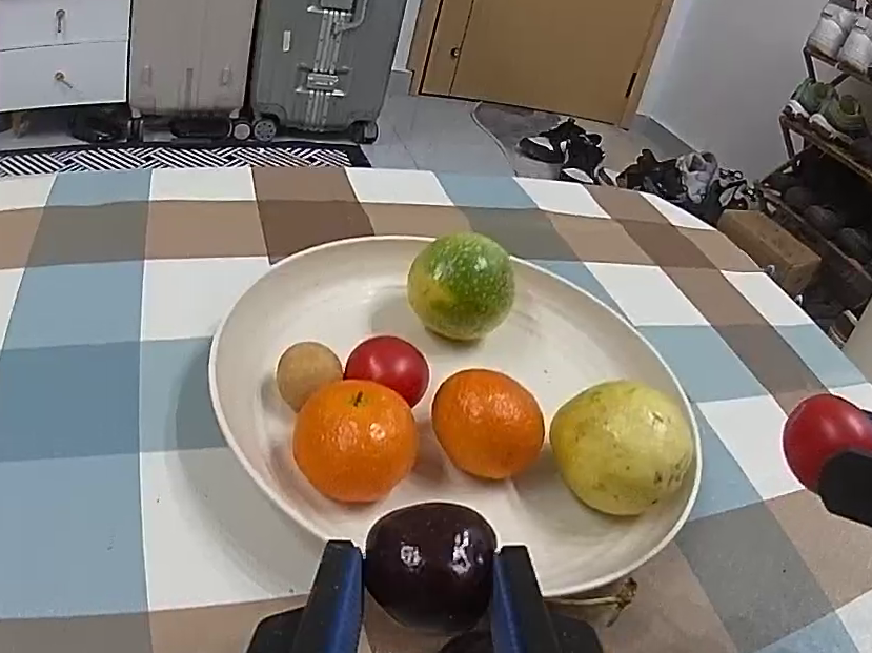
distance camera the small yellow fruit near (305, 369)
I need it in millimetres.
About 297 mm.

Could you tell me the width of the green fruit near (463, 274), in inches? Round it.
About 2 in.

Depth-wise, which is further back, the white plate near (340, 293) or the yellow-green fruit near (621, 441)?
The white plate.

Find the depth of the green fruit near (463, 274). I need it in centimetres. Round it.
About 34 cm.

